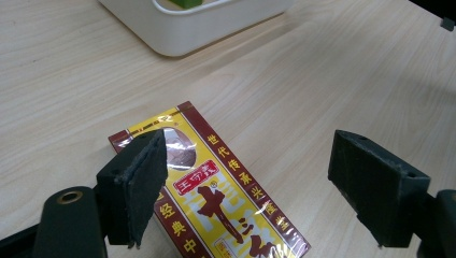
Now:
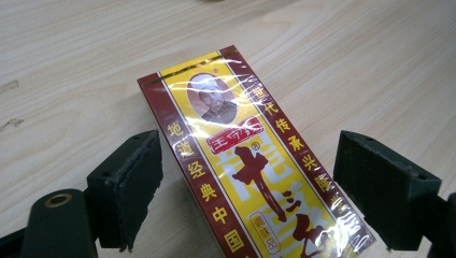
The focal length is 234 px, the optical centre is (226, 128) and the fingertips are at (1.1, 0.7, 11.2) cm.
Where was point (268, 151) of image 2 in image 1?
[224, 187]
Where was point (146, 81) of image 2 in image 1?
[117, 138]
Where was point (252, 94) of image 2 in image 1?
[207, 141]
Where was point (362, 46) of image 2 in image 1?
[292, 90]
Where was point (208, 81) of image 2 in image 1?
[170, 133]
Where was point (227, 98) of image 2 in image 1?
[187, 146]
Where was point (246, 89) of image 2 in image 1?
[202, 137]
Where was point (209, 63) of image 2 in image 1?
[170, 118]
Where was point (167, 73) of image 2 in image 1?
[134, 129]
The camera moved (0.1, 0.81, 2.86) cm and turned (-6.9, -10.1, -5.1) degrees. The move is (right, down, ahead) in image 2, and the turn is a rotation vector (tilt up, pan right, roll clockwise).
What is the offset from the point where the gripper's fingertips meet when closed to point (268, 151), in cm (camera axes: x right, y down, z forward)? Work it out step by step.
In image 1: (224, 187)
Lens distortion: small
With the camera's turn undone = (224, 187) rotated by (6.9, 10.1, 5.1) degrees = (261, 160)
Shift in y = 160 - 151 = 9 px, too small to triangulate
Estimated depth ≈ 10.8 cm
Right of the camera = (x - centre x) × depth / focal length = (268 - 226) × 10.8 / 234 = 1.9 cm
Down from the camera = (y - centre y) × depth / focal length = (151 - 128) × 10.8 / 234 = 1.1 cm
From the fingertips = (right, down, depth) - fingertips = (1.9, 1.1, 10.8) - (1.1, 0.7, 11.2) = (0.8, 0.4, -0.4) cm
Between the fingers? yes
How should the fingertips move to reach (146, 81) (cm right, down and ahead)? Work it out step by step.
In image 1: (117, 138)
Lens distortion: small
With the camera's turn undone = (117, 138) rotated by (6.9, 10.1, 5.1) degrees = (164, 103)
Shift in y = 103 - 81 = 22 px
Pixels from centre = 103 - 128 = -25 px
Depth = (focal length × move down - pixels from centre × move ahead) / shift = (234 × 0.81 - (-25) × 2.86) / 22 = (189.54 - (-71.5)) / 22 = 261.04 / 22 = 11.9 cm
Right of the camera = (x - centre x) × depth / focal length = (146 - 226) × 11.9 / 234 = -4.1 cm
Down from the camera = (y - centre y) × depth / focal length = (81 - 128) × 11.9 / 234 = -2.4 cm
From the fingertips = (right, down, depth) - fingertips = (-4.1, -2.4, 11.9) - (1.1, 0.7, 11.2) = (-5.2, -3.1, 0.7) cm
Between the fingers? no
